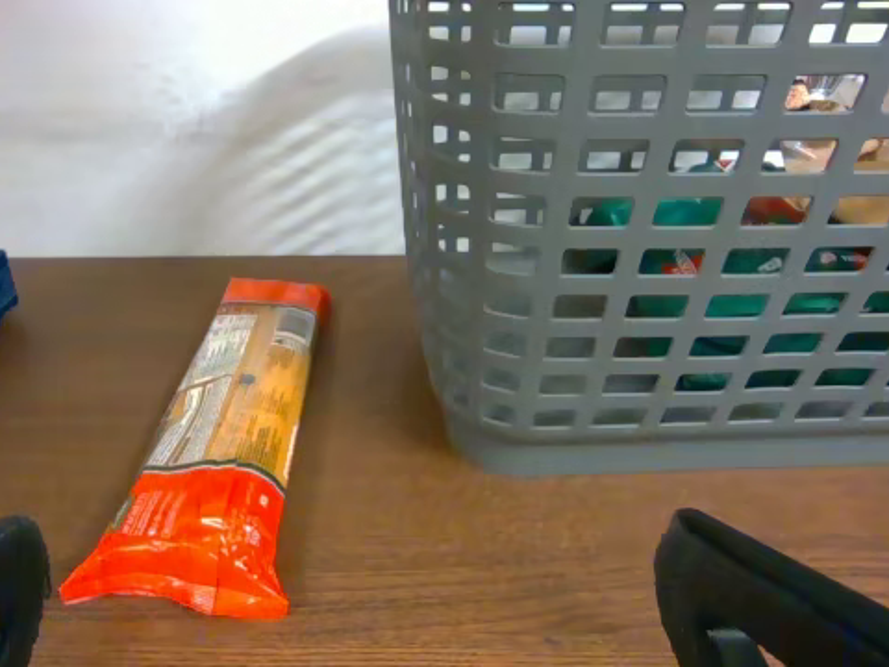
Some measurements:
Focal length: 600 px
For alignment with the orange packet, would you move the gripper left or right?
1) right
2) left
2)
How much approach distance remains between the fingertips and the orange packet?
1) 8 cm
2) 12 cm
2)
